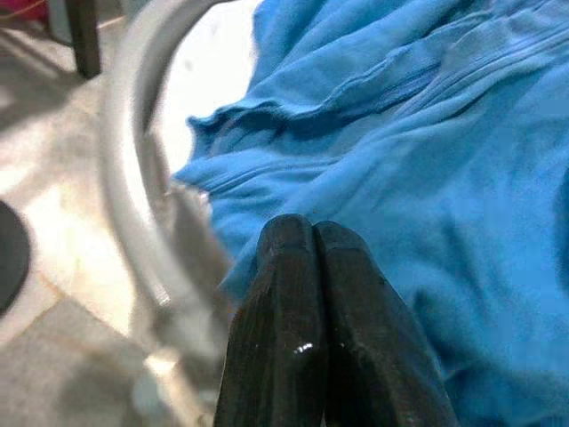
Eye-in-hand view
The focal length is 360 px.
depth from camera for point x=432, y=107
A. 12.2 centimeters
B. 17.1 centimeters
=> A
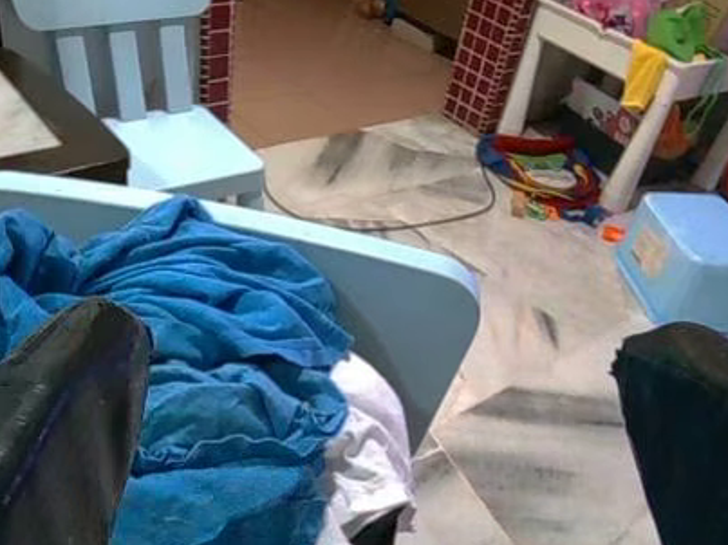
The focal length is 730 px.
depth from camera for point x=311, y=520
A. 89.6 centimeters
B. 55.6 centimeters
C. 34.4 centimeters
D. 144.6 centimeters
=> C
